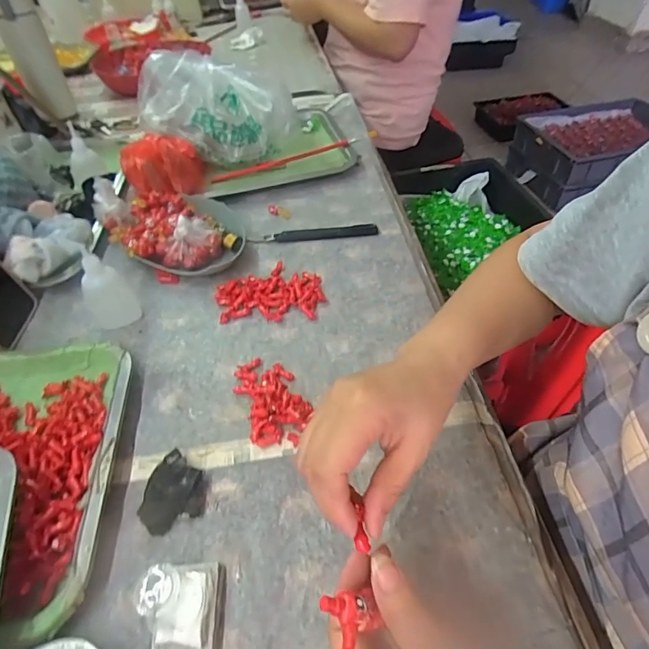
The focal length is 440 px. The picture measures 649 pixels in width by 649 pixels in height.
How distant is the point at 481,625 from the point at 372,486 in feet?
0.425

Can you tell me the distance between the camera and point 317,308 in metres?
0.460

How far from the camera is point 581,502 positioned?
285mm

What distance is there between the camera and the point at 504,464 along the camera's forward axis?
13.62 inches

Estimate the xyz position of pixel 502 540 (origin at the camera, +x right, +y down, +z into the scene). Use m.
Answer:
(0.123, 0.149, 0.306)

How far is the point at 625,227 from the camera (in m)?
0.271

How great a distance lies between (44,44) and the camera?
731 mm

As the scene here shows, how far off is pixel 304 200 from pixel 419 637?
0.504m

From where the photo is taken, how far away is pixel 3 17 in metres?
0.681

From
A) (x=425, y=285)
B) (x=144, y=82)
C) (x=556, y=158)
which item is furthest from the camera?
(x=556, y=158)

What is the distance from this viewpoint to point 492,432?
36.6 centimetres

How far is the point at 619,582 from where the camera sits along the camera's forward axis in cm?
25.8

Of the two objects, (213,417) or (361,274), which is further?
(361,274)

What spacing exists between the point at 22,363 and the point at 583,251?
48.1 cm

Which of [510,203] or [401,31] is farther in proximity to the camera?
[510,203]

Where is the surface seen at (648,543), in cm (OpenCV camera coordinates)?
(16.5, 11.2, 22.5)

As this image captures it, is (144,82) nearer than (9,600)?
No

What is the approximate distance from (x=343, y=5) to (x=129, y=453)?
3.175ft

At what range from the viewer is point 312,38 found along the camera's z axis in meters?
1.054

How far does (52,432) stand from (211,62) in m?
0.534

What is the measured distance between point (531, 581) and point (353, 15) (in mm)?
1041

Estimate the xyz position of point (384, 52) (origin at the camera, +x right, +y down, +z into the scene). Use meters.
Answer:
(0.126, -0.572, 0.932)

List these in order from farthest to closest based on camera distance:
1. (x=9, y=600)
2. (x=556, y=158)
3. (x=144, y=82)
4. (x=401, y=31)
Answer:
(x=556, y=158) > (x=401, y=31) > (x=144, y=82) > (x=9, y=600)
